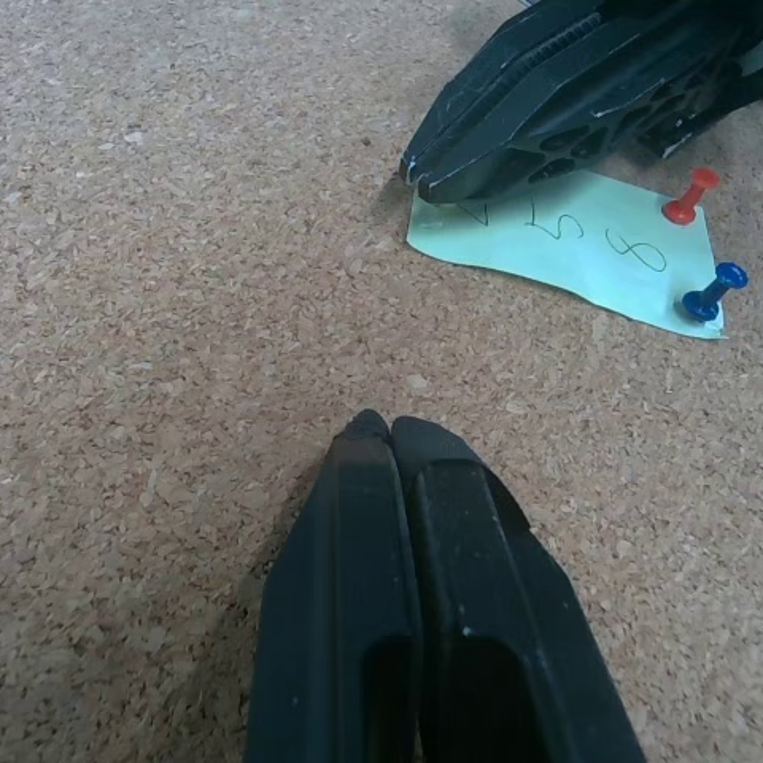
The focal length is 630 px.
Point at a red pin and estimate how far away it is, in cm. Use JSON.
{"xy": [689, 194], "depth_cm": 15.6}
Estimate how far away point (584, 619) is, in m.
0.06
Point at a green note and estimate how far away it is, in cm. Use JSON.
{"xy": [577, 239], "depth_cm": 14.9}
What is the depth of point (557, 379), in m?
0.12
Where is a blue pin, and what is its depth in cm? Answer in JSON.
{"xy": [708, 296], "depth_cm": 13.6}
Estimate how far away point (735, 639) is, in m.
0.10
